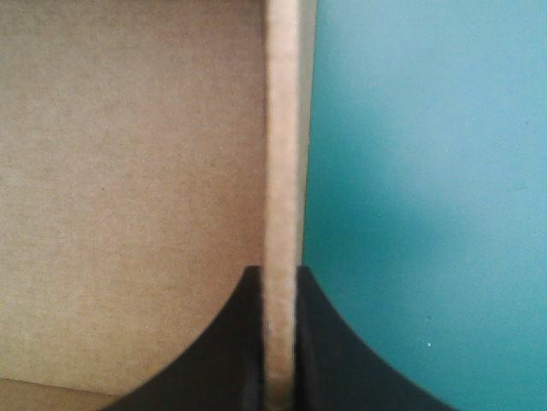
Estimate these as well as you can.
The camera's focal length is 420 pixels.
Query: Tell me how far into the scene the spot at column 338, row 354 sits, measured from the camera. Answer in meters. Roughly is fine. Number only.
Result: 0.08
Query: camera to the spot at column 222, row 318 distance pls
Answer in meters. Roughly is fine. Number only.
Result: 0.09
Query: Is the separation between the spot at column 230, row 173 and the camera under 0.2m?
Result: yes
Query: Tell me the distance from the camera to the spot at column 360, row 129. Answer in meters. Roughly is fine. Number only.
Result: 0.17
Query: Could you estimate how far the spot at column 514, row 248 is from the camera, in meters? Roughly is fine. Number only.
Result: 0.16
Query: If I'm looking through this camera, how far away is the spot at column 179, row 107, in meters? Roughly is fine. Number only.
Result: 0.17
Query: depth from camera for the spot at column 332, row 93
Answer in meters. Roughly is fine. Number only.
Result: 0.17
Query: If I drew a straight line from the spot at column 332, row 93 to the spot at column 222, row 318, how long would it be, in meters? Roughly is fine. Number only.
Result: 0.11
